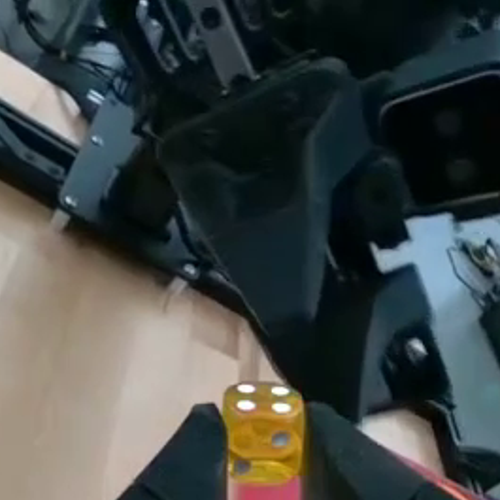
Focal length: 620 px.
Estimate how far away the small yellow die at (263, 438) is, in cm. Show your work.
Physical span ≈ 1.7 cm
Endpoints: (263, 383), (263, 483)
Apparent span = 483 − 383 = 100 px
Distance = focal length × physical span / apparent span = 620 × 1.7 / 100 = 10.5 cm
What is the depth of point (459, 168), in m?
0.193
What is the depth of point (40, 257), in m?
0.437
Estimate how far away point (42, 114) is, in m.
0.554
